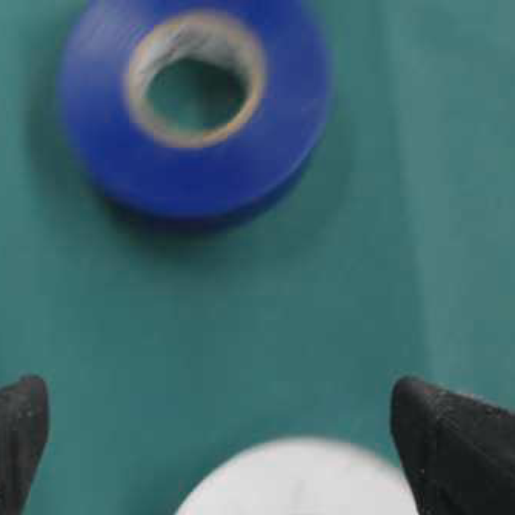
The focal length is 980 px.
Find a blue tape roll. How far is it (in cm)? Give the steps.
Pixel: (166, 176)
Opposite edges: (62, 109), (328, 109)
Span in the image = 328 - 62 = 266 px
Real span ≈ 7.2 cm
Depth = focal length · real span / span in the image = 980 · 7.2 / 266 = 26.5 cm
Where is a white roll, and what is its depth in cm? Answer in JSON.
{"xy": [320, 491], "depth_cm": 25.1}
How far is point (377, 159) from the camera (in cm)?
28.4
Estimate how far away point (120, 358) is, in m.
0.28
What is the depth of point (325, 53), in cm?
26.9
